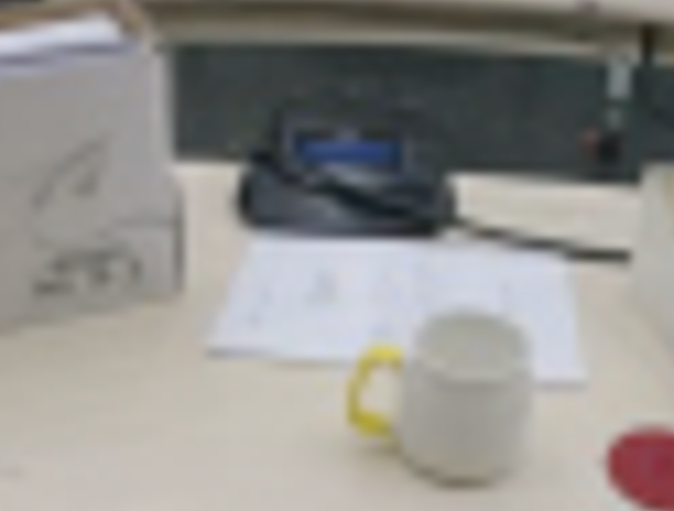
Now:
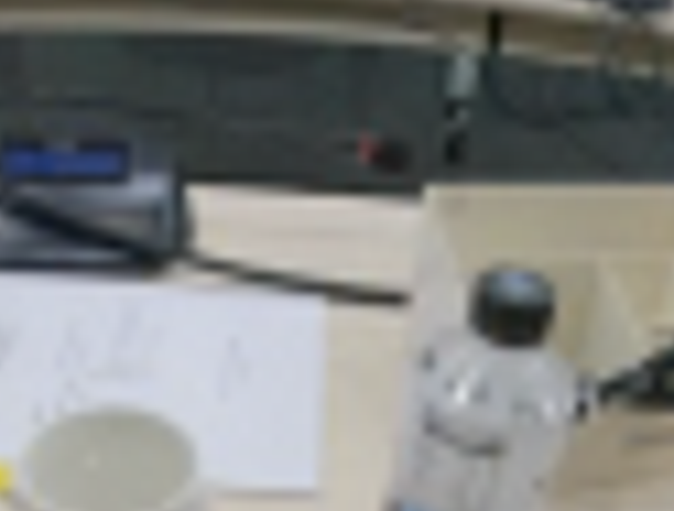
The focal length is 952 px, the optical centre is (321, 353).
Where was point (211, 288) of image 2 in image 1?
[479, 247]
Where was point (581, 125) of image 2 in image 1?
out of view
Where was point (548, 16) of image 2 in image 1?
out of view
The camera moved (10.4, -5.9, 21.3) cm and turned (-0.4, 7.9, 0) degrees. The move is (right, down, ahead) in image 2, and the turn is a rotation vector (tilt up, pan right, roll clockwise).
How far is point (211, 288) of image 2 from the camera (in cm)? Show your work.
In image 1: (479, 247)
Lens distortion: small
Without the rotation = (479, 247) rotated by (0.4, -7.9, 0) degrees = (346, 242)
Parallax in x = 346 - 211 = 135 px
Pixels from centre = 346 - 321 = 25 px
Depth = (focal length × move right - pixels from centre × move ahead) / parallax = (952 × 10.4 - 25 × 21.3) / 135 = (9900.8 - 532.5) / 135 = 9368.3 / 135 = 69.4 cm
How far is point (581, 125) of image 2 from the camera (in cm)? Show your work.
In image 1: out of view, so can't triangulate
Depth by eye ≈ 219.3 cm
